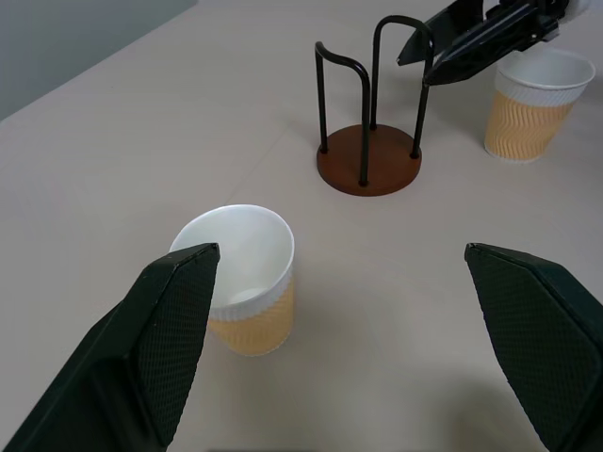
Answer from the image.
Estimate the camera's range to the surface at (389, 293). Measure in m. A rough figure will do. I'd estimate 0.28 m.
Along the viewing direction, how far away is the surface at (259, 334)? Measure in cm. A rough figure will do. I'd estimate 22 cm.
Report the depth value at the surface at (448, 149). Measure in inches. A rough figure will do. About 15 in.
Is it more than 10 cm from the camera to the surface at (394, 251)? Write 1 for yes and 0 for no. 1
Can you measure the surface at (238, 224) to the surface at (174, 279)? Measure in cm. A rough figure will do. That's roughly 16 cm.
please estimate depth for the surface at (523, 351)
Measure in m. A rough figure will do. Approximately 0.08 m.
